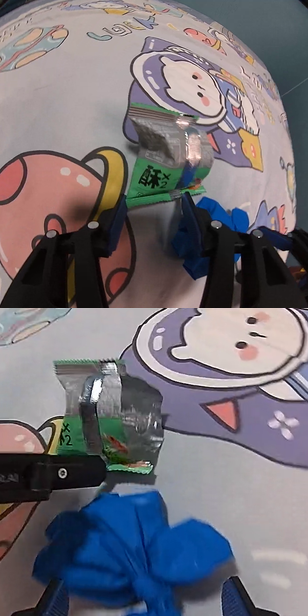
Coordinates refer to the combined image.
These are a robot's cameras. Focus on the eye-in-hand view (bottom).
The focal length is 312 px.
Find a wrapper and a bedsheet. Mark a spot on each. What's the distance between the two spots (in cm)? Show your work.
Wrapper: at (110, 411), depth ≈ 16.9 cm
Bedsheet: at (298, 527), depth ≈ 15.3 cm
Offset in the image plane ≈ 12.1 cm
Depth offset = 16.9 - 15.3 = 1.6 cm
Total distance = √(offset in the image plane² + depth offset²) = √(12.1² + 1.6²) = 12.2 cm
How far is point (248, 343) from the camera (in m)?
0.225
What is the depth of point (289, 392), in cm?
19.3
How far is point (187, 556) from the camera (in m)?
0.137
